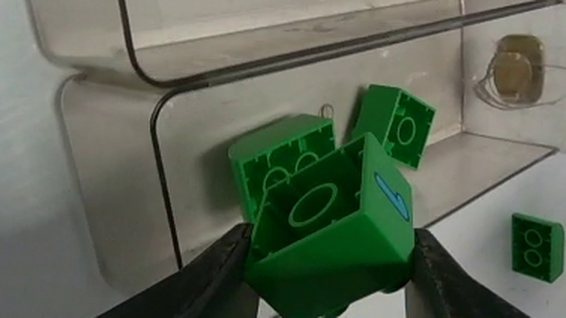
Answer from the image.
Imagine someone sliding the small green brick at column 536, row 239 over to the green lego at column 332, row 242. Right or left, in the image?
Left
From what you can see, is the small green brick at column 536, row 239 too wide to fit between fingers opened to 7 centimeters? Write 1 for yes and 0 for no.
0
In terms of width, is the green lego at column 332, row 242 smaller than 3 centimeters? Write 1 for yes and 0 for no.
0
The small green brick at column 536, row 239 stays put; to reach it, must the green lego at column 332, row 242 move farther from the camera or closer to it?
Farther
